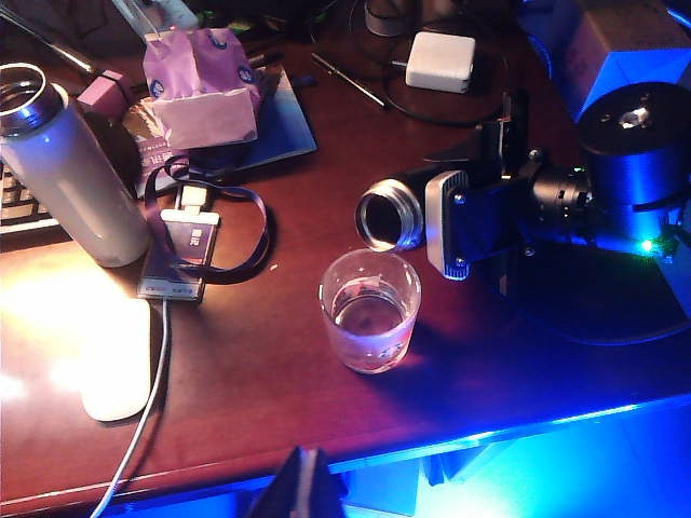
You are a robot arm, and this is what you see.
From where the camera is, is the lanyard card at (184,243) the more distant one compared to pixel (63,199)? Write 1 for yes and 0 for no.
1
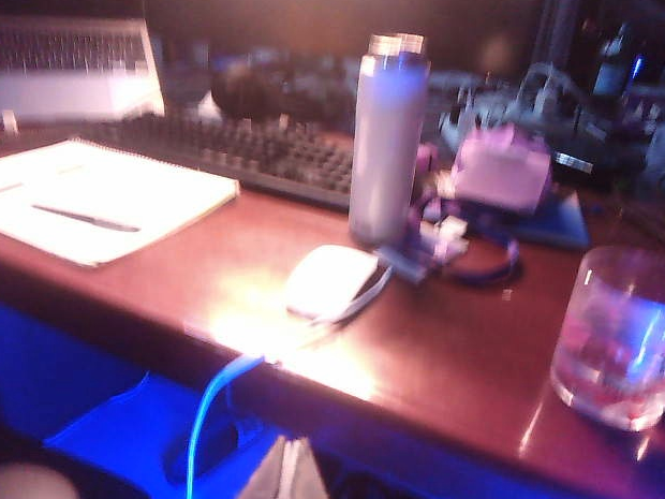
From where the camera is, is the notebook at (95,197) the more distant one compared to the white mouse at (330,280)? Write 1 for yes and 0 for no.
1
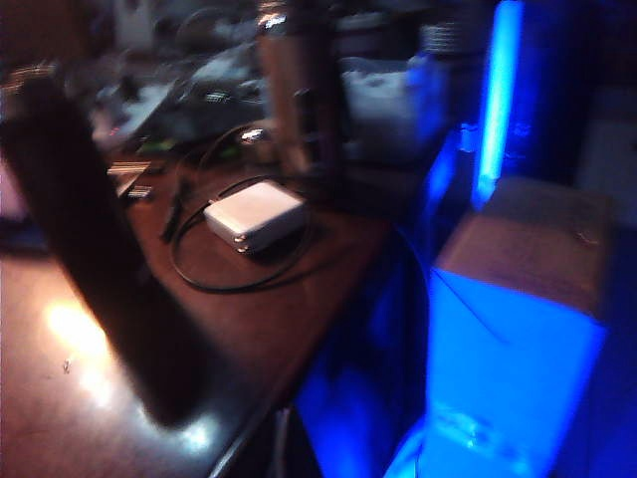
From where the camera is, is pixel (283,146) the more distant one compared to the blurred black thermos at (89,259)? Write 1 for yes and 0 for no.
1
